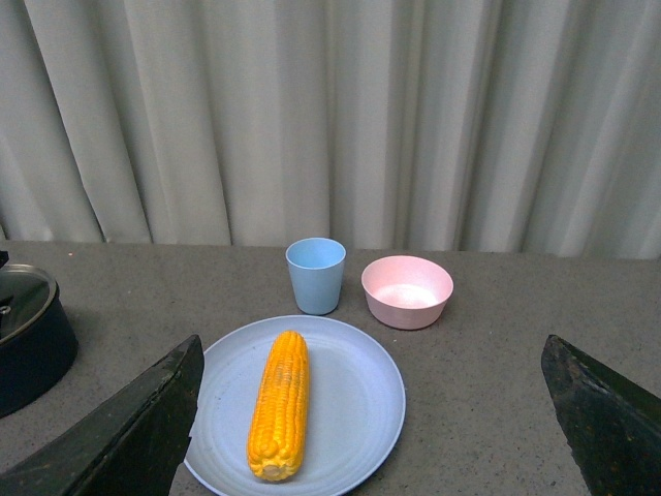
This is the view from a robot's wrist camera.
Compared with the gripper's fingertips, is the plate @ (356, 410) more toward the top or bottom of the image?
Bottom.

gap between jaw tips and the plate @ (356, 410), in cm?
34cm.

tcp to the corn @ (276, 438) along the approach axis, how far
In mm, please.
140mm.

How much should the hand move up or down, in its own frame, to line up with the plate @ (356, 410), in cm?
Down 28cm.

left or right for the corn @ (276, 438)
Left.

